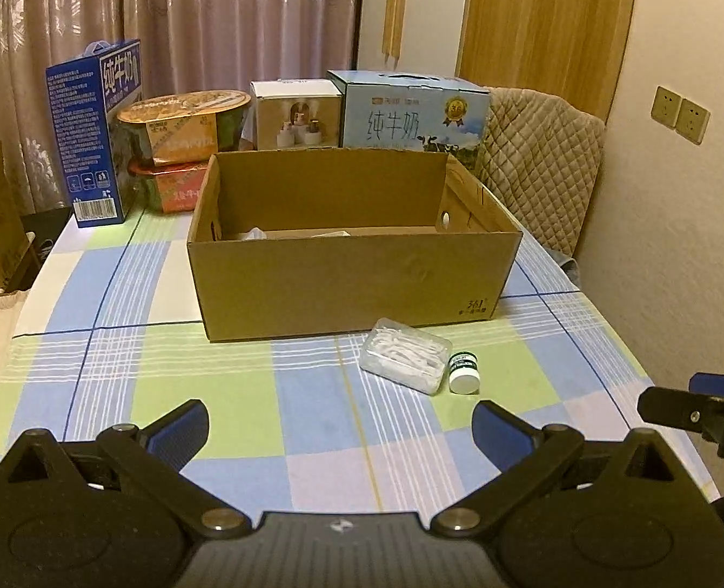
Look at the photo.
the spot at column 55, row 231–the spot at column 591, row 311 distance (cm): 176
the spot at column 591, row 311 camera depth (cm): 52
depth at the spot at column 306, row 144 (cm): 61
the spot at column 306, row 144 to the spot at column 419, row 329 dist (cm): 36
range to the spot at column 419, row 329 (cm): 42
